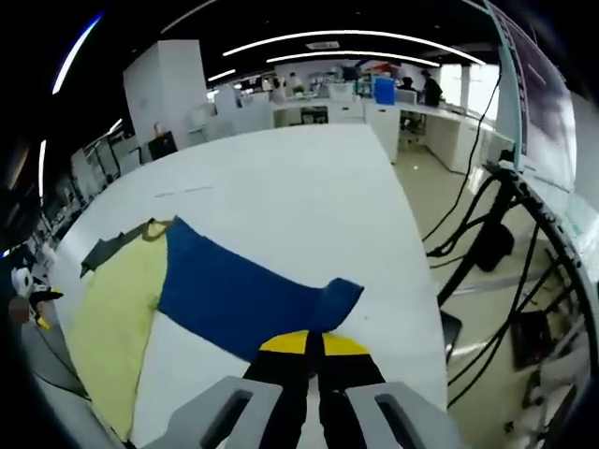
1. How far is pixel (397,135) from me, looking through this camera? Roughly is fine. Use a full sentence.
From the viewpoint of this photo, pixel (397,135) is 1901 millimetres away.
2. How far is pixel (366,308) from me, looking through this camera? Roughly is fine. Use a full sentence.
From the viewpoint of this photo, pixel (366,308) is 199 millimetres away.
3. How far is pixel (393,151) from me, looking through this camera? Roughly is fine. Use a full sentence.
From the viewpoint of this photo, pixel (393,151) is 2060 millimetres away.
